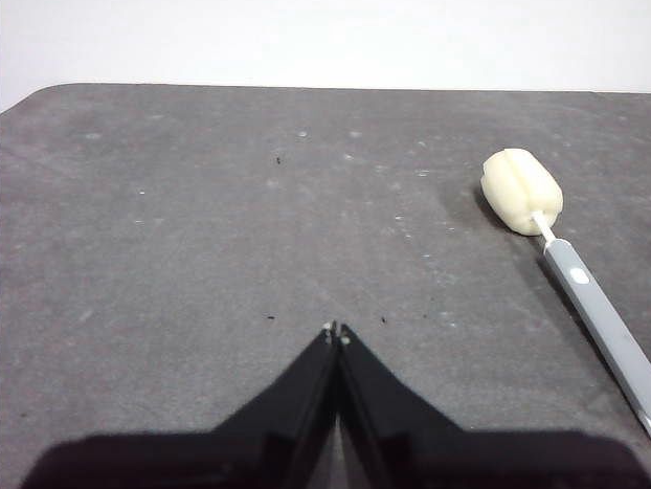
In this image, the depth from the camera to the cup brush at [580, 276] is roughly 12.7 inches.
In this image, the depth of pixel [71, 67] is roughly 27.7 inches.
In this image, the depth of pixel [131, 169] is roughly 19.0 inches.
